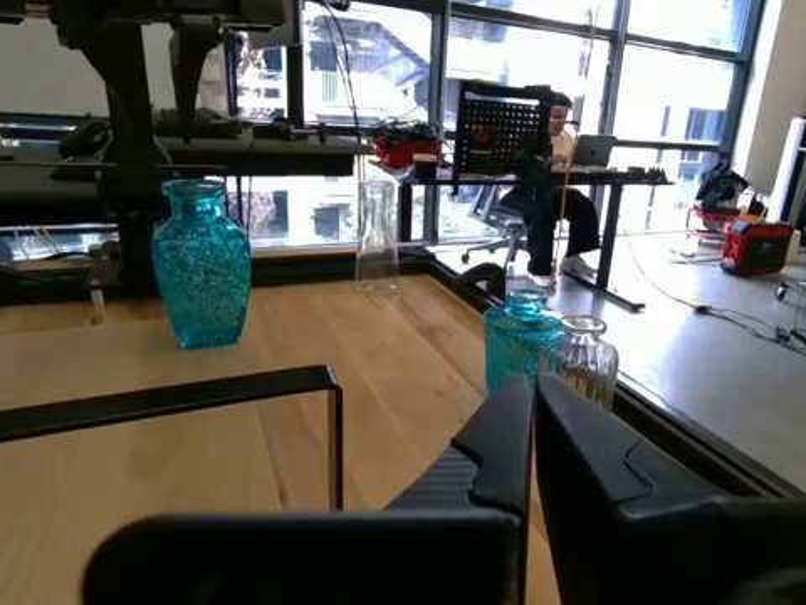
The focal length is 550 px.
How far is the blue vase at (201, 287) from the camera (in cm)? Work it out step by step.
True span ≈ 13.0 cm
Endpoints: (201, 180), (201, 347)
Apparent span = 347 - 180 = 167 px
Depth = focal length * true span / apparent span = 550 * 13.0 / 167 = 42.8 cm
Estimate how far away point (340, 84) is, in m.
3.645
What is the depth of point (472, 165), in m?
2.595
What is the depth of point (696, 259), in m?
4.716
